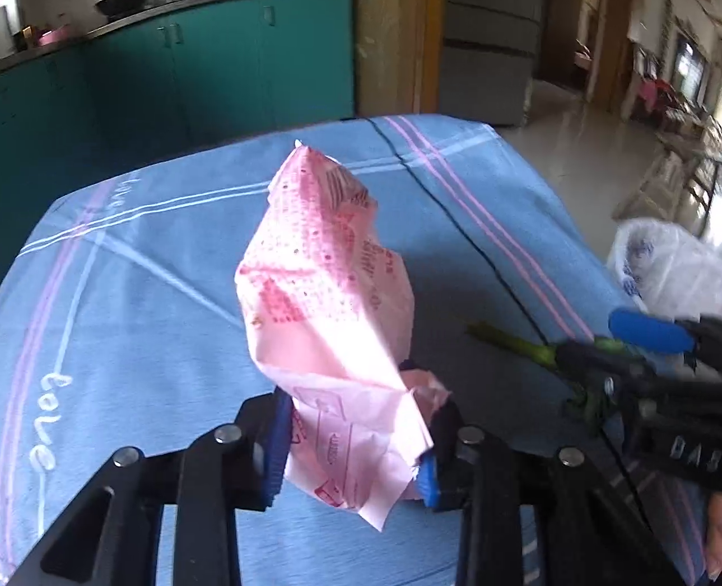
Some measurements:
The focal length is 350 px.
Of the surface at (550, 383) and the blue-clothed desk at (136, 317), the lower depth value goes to the surface at (550, 383).
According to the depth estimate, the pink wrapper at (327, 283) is 0.085m from the camera.
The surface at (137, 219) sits 0.253m from the camera.
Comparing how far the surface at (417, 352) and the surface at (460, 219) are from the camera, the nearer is the surface at (417, 352).
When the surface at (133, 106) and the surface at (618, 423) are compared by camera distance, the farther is the surface at (133, 106).
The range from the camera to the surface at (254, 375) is 0.159m.
